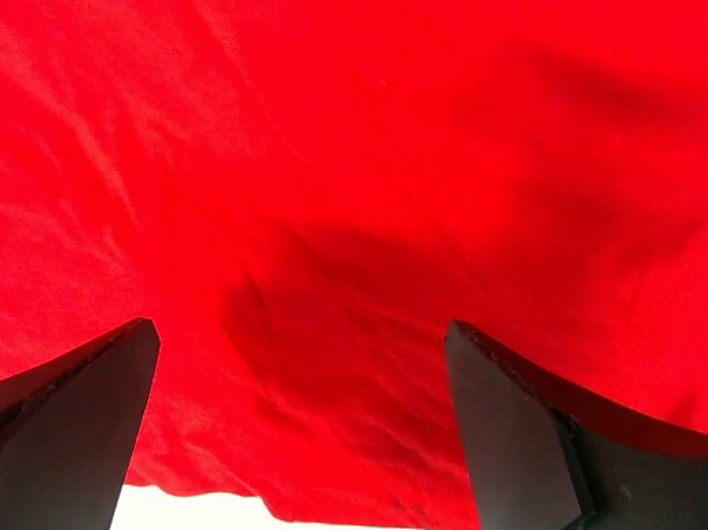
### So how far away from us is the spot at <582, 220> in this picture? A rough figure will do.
About 6 inches.

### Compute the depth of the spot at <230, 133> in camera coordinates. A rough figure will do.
About 6 inches.

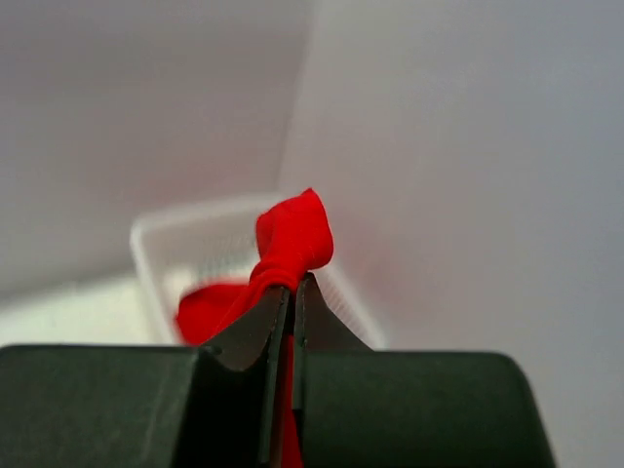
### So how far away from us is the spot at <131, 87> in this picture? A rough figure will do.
About 17 inches.

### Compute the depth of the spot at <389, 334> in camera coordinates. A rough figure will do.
About 21 inches.

